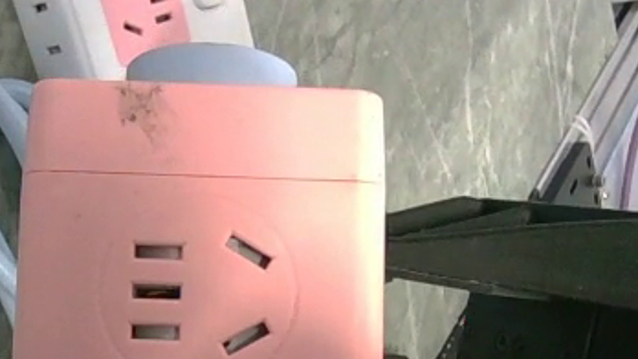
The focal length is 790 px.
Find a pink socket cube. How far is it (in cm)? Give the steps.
Position in the image: (198, 332)
Endpoints: (21, 260), (382, 270)
Size in pixels = sqrt((382 - 21)^2 + (270 - 260)^2) = 361 px
Physical size ≈ 5.6 cm
Depth = focal length * physical size / size in pixels = 790 * 5.6 / 361 = 12.3 cm
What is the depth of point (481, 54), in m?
0.49
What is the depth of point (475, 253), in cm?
19.1
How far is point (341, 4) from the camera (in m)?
0.38
